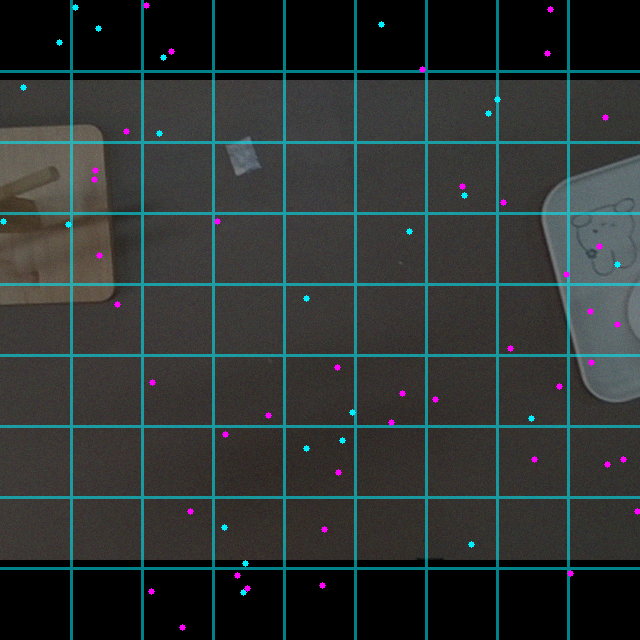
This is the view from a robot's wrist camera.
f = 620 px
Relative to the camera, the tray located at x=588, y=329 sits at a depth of 60.3 centimetres.
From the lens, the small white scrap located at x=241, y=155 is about 56.7 centimetres away.
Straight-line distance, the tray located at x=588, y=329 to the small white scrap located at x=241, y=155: 36.4 centimetres.
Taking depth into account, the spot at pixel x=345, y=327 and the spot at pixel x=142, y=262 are 20.1 centimetres apart.
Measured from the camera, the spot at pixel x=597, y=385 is 60.8 centimetres away.
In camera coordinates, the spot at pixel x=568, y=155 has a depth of 58.5 centimetres.
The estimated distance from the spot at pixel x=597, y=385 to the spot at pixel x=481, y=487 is 14.8 centimetres.
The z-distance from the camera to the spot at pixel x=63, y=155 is 55.0 centimetres.
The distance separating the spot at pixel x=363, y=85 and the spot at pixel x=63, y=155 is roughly 27.9 centimetres.
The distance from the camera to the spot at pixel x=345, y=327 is 59.2 centimetres.
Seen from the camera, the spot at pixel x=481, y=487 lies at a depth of 61.7 centimetres.
